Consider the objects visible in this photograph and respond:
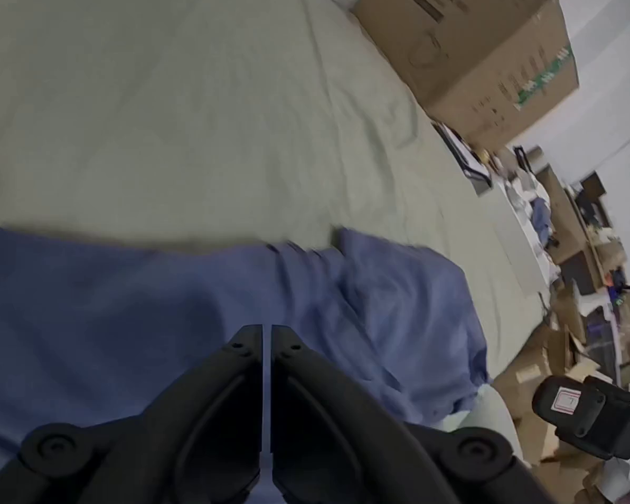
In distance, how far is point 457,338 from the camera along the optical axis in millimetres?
273

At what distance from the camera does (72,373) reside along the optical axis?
10.0cm

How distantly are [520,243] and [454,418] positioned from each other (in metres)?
0.502

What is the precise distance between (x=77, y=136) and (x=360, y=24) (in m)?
1.041

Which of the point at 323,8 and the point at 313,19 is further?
the point at 323,8

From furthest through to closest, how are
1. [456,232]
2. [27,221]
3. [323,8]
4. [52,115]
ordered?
1. [323,8]
2. [456,232]
3. [52,115]
4. [27,221]

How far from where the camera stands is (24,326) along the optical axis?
9.1cm

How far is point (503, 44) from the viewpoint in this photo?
1.672ft

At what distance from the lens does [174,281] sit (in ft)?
0.491

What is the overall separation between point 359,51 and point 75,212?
0.689m

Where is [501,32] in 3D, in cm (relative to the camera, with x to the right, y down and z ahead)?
(48.0, -48.8, 50.3)

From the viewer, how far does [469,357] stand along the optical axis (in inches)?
11.19

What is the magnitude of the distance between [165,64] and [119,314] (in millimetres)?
226

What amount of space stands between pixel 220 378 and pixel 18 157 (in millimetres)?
177

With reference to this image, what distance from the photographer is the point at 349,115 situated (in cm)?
38.6

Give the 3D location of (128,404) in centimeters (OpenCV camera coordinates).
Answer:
(-8.3, 7.6, 11.3)

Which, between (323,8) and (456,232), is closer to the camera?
(456,232)

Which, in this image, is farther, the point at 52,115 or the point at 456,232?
the point at 456,232

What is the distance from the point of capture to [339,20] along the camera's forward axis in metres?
0.666

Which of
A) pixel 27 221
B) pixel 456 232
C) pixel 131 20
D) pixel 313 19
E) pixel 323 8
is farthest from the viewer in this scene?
pixel 323 8

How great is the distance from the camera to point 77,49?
0.155m

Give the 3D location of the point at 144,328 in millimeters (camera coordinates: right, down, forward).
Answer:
(-83, 42, 132)

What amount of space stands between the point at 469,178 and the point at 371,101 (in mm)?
360
